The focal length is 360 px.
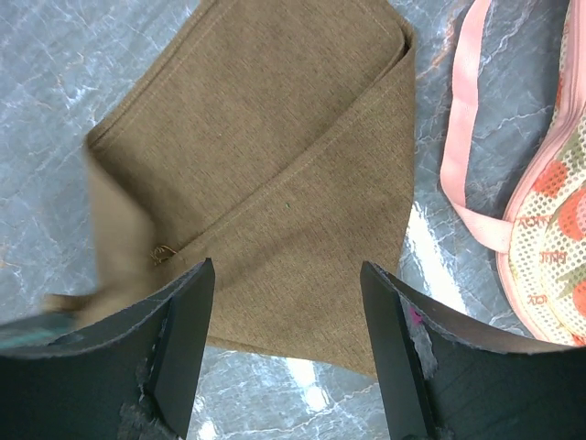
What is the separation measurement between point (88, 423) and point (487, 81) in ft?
0.921

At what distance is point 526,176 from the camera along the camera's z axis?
22.8 centimetres

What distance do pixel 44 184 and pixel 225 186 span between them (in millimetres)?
183

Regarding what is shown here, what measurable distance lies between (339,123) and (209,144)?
0.109m

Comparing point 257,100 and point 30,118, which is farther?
point 30,118

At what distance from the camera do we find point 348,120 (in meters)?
0.242

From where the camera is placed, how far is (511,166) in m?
0.244

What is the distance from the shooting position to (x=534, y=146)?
0.788 ft

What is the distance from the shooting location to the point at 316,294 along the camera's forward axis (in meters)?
0.262

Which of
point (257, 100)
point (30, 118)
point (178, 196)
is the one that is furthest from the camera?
point (30, 118)

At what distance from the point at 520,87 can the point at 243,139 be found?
0.200m

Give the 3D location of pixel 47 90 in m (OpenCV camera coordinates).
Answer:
(-0.223, -0.119, 0.323)

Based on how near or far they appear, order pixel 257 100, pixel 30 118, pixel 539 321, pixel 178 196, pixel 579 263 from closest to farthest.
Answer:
pixel 579 263 < pixel 539 321 < pixel 257 100 < pixel 178 196 < pixel 30 118

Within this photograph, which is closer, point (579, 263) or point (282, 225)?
point (579, 263)

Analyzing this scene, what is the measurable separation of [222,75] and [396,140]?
146 mm

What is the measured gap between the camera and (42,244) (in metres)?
0.337

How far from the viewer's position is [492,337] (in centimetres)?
7.3

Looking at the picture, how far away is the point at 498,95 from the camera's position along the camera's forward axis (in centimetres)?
24.2

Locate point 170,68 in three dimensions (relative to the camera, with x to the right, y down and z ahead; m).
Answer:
(-0.099, -0.126, 0.293)

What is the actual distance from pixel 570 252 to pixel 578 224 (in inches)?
0.69

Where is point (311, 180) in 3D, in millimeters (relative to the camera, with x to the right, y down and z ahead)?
(15, -30, 268)

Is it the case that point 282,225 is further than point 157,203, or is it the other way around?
point 157,203

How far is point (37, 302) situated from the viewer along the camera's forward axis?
34.4 cm
